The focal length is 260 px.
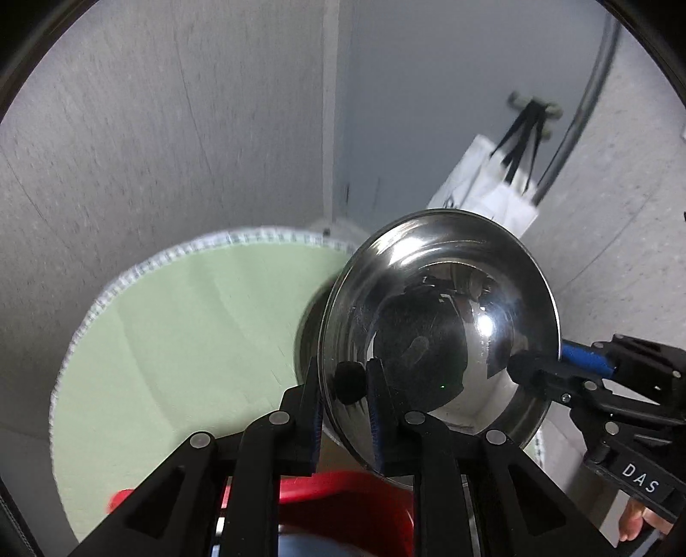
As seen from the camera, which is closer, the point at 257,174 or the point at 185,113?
the point at 185,113

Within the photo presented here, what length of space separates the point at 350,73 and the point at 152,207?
681mm

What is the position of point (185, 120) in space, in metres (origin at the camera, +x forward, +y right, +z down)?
(0.427, -0.361, -0.401)

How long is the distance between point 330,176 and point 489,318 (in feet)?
3.184

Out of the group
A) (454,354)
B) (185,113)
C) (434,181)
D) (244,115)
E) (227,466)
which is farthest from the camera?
(434,181)

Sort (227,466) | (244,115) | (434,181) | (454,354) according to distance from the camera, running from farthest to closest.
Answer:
(434,181)
(244,115)
(454,354)
(227,466)

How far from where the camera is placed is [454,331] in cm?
15.3

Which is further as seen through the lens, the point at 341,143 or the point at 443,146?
the point at 341,143

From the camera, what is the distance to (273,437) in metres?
0.064

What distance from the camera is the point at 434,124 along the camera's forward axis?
580 millimetres

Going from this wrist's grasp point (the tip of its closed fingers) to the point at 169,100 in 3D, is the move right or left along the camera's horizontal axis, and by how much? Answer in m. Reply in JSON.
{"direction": "left", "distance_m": 0.373}

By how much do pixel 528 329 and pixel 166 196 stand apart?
2.434 feet

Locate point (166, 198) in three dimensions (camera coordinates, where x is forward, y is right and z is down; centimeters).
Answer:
(53.4, -44.9, -24.8)

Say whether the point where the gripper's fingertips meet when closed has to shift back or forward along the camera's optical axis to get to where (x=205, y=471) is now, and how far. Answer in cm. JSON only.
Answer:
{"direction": "back", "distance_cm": 8.0}

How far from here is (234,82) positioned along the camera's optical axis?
0.442 metres

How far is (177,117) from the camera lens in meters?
0.406

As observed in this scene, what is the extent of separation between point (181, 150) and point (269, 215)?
1.462 ft

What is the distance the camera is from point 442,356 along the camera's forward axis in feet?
0.492

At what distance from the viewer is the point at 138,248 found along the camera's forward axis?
0.545m

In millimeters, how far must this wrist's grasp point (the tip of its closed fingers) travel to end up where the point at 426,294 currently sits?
66

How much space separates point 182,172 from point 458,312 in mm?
678

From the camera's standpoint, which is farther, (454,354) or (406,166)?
(406,166)

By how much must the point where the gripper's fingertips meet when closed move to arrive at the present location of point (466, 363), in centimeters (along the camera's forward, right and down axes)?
(2.0, 7.7, 0.8)

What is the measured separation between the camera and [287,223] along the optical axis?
1.012 metres

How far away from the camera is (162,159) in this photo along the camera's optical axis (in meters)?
0.451

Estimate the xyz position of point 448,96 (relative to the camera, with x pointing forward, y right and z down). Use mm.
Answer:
(484, 262, -497)

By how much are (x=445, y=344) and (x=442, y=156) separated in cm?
68.4
